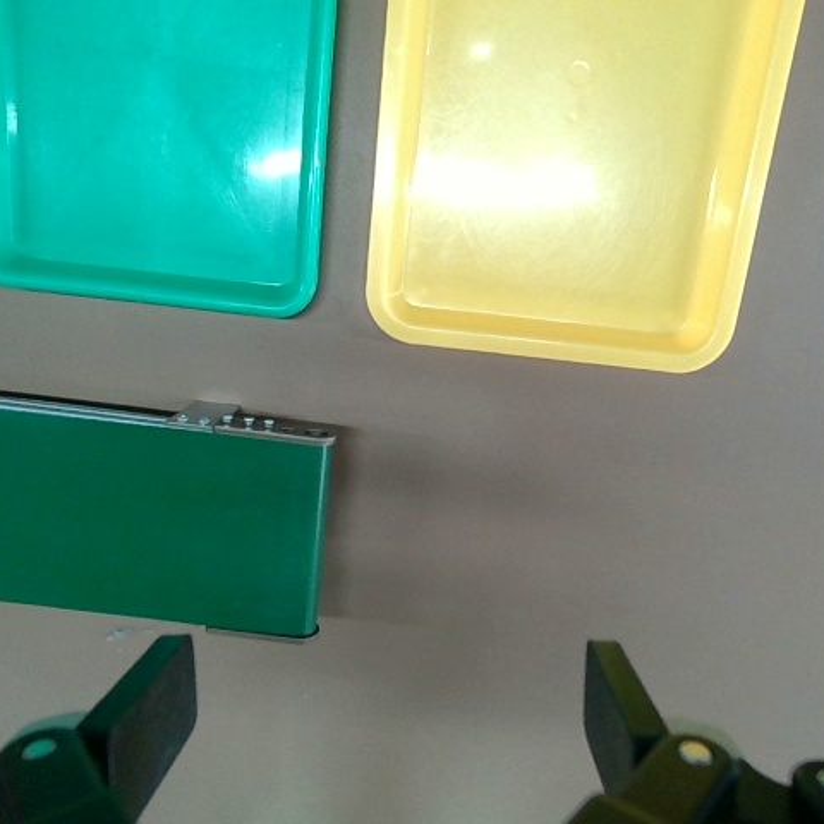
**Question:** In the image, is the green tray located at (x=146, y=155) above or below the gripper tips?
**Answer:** above

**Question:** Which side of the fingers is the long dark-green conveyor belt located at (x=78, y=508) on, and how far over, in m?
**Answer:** left 0.244 m

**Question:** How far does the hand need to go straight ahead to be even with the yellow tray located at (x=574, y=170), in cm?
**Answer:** 33.4 cm

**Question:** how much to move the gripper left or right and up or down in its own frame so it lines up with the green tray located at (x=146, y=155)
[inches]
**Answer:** left 7.8 in, up 8.2 in

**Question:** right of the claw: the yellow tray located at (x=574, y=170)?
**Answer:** yep

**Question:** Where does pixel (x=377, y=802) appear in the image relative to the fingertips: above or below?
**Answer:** below

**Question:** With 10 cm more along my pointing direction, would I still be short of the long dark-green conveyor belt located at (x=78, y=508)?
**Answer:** yep

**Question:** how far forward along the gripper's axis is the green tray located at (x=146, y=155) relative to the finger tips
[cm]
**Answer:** 34.0 cm

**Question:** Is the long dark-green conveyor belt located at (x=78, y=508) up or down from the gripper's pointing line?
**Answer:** down

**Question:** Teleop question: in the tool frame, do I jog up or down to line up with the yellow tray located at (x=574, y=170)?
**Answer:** up

